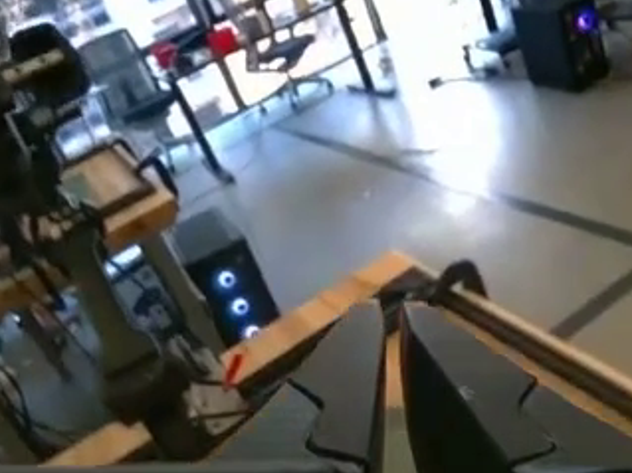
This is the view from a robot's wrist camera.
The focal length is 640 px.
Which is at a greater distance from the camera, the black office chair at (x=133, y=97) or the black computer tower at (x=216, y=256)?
The black office chair
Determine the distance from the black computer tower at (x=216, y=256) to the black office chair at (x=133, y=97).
233.0 cm
